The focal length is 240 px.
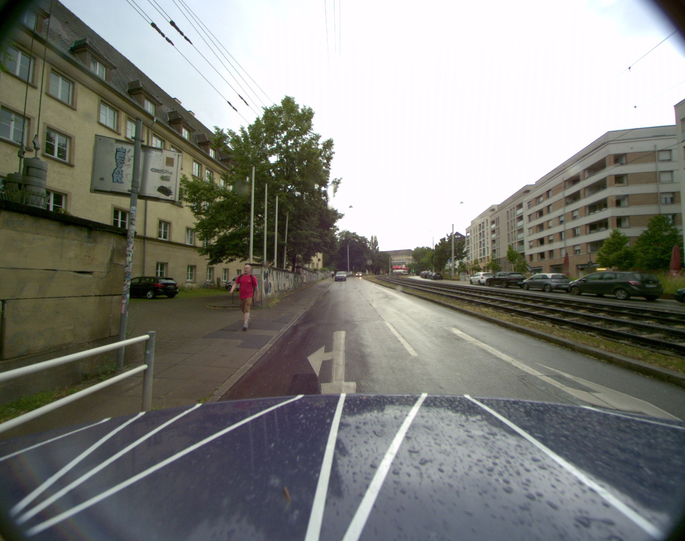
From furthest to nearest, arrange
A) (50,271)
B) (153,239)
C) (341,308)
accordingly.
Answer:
(153,239), (341,308), (50,271)

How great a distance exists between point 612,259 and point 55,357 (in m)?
37.9

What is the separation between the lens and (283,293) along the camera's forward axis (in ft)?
45.7

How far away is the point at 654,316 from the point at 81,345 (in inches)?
597

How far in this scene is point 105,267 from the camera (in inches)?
138

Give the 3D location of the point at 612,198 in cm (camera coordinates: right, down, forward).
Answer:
(3679, -1022, 3295)

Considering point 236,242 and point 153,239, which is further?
point 153,239

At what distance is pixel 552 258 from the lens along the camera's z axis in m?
45.2

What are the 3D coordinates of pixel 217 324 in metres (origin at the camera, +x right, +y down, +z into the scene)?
(-3.97, 1.61, 7.59)

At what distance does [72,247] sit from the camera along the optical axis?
308 centimetres

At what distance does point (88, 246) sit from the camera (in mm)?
3291

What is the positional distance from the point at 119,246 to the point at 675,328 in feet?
43.4

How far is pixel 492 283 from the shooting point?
26046mm

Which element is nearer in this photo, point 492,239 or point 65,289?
point 65,289

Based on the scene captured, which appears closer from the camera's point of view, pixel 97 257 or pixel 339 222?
pixel 97 257

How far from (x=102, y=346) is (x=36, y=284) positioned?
1.19 metres

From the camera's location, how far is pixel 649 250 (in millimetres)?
28195

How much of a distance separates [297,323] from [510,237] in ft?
230

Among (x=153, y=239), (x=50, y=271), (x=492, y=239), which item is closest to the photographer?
(x=50, y=271)

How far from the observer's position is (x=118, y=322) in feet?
11.6

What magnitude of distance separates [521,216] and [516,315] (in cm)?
6246

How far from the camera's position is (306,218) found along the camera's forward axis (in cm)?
1879

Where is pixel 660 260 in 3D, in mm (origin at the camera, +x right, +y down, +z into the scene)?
(37237, -1436, 28325)
